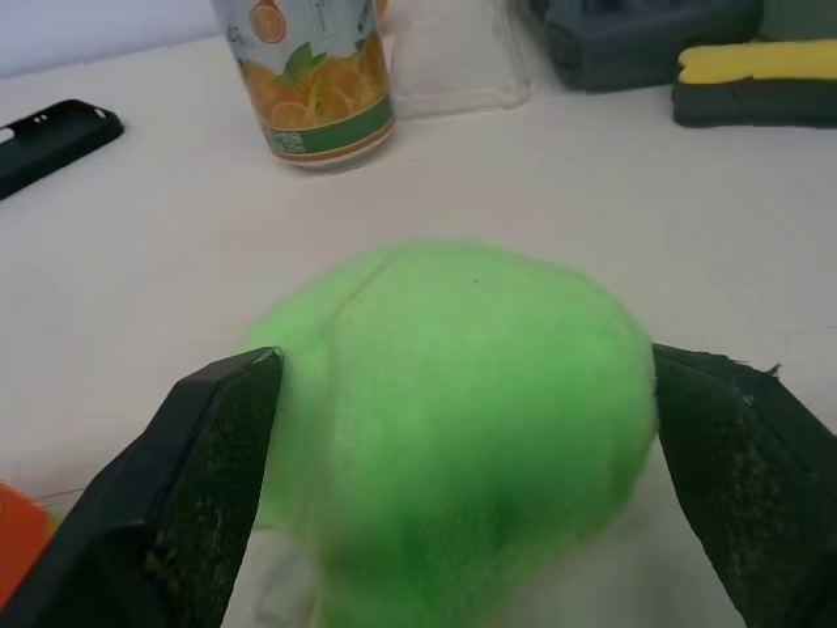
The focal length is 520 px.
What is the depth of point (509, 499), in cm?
8.1
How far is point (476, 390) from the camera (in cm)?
8.2
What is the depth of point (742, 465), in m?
0.070
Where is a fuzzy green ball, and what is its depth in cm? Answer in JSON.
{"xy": [451, 406], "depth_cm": 8.2}
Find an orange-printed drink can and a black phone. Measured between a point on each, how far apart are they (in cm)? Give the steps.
Orange-printed drink can: pixel (307, 72), depth ≈ 22.2 cm
Black phone: pixel (51, 131), depth ≈ 33.0 cm
Gap in the image plane ≈ 19.1 cm
Depth gap = 33.0 − 22.2 = 10.8 cm
Total distance = √(gap in the image plane² + depth gap²) = √(19.1² + 10.8²) = 21.9 cm
